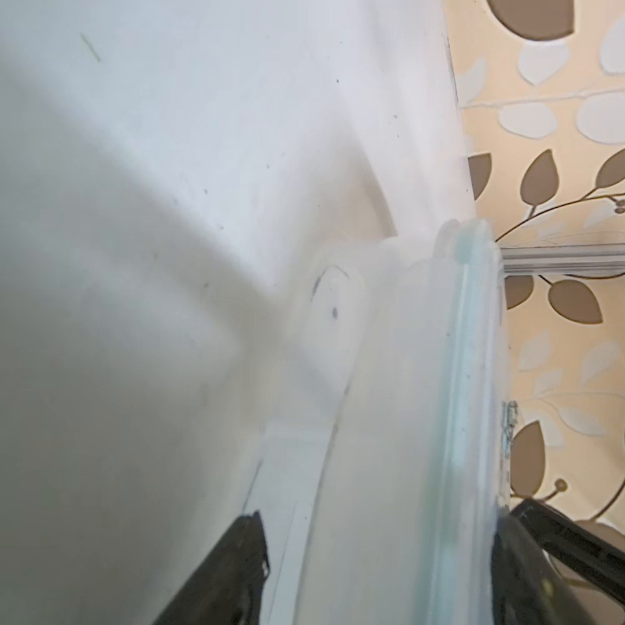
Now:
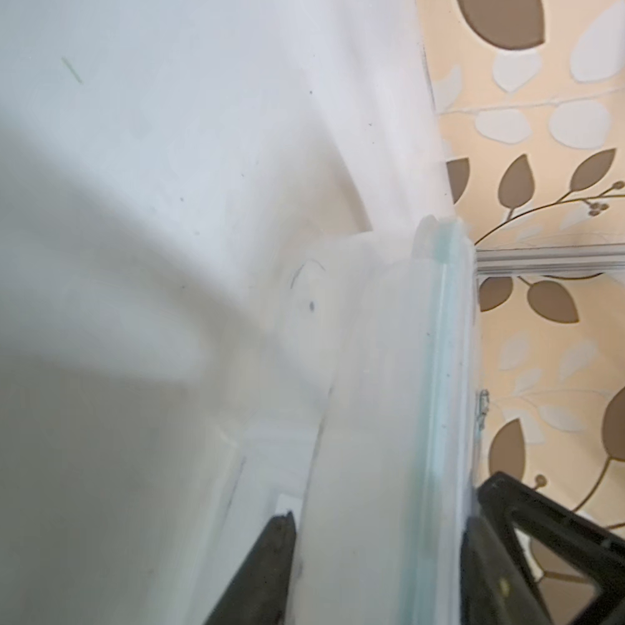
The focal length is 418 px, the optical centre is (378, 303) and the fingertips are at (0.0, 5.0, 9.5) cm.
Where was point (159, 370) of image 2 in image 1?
[182, 371]
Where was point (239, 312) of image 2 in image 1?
[262, 310]
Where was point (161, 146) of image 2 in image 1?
[185, 133]
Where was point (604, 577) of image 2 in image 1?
out of view
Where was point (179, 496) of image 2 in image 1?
[200, 501]
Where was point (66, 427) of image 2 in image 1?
[84, 431]
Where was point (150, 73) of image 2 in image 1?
[174, 54]
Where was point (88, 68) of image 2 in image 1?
[108, 46]
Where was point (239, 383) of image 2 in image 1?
[262, 385]
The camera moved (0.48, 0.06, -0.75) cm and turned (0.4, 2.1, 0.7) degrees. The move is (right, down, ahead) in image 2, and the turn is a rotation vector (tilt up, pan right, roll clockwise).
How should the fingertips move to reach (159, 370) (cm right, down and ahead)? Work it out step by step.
Same point in image 1: (182, 371)
Lens distortion: small
With the camera's turn undone = (182, 371) rotated by (-0.4, -2.1, -0.7) degrees = (164, 378)
Disparity in y = 378 − 370 = 8 px, too small to triangulate
Depth ≈ 10.4 cm
Right of the camera = (x − centre x) × depth / focal length = (159 − 378) × 10.4 / 418 = -5.4 cm
Down from the camera = (y − centre y) × depth / focal length = (370 − 303) × 10.4 / 418 = 1.7 cm
From the fingertips = (right, down, depth) − fingertips = (-5.4, 1.7, 10.4) − (0.0, 5.0, 9.5) = (-5.4, -3.3, 0.9) cm
Between the fingers? no
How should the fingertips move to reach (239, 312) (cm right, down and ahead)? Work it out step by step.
Same point in image 1: (262, 310)
Lens distortion: small
With the camera's turn undone = (262, 310) rotated by (-0.4, -2.1, -0.7) degrees = (245, 315)
Disparity in x = 245 − 239 = 6 px, too small to triangulate
Depth ≈ 13.3 cm
Right of the camera = (x − centre x) × depth / focal length = (239 − 378) × 13.3 / 418 = -4.4 cm
Down from the camera = (y − centre y) × depth / focal length = (312 − 303) × 13.3 / 418 = 0.3 cm
From the fingertips = (right, down, depth) − fingertips = (-4.4, 0.3, 13.3) − (0.0, 5.0, 9.5) = (-4.4, -4.7, 3.8) cm
Between the fingers? no
